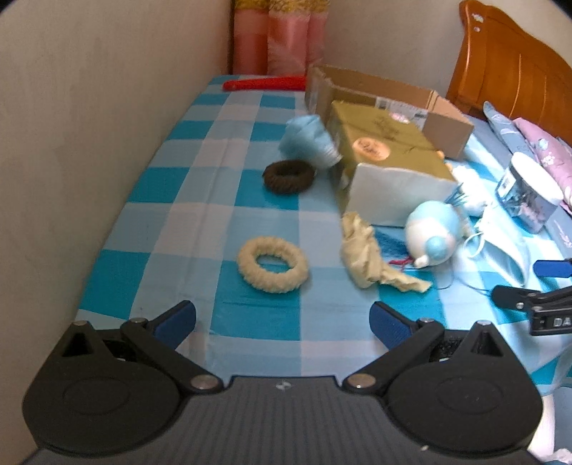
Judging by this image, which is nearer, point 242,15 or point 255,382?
point 255,382

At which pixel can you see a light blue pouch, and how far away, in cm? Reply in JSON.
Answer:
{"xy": [309, 141], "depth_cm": 20.8}

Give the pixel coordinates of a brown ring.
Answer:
(289, 176)

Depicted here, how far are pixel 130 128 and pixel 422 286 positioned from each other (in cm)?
28.9

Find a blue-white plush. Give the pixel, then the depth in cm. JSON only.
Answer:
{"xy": [434, 237], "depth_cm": 16.8}

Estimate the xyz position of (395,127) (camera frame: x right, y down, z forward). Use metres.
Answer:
(0.111, -0.112, 0.228)

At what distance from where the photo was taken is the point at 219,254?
19.2cm

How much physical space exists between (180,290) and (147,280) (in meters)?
0.027

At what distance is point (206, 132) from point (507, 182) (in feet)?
1.340

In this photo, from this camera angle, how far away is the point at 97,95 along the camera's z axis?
0.145 m

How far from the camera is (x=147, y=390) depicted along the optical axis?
5.2cm

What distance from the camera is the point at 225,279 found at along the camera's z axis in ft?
0.586

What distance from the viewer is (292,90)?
1.418 feet

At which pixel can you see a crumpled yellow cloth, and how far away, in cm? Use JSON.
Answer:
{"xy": [368, 260], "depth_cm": 17.0}

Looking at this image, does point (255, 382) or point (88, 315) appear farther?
point (88, 315)

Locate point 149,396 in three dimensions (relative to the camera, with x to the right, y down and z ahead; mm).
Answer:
(-32, 37, 50)

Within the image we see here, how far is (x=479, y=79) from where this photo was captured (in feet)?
2.522

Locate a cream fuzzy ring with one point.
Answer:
(273, 264)

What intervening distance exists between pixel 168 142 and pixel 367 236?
25.7 cm

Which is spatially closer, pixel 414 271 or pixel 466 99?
pixel 414 271

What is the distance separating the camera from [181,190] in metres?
0.236

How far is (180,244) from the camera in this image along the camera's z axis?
7.65 inches
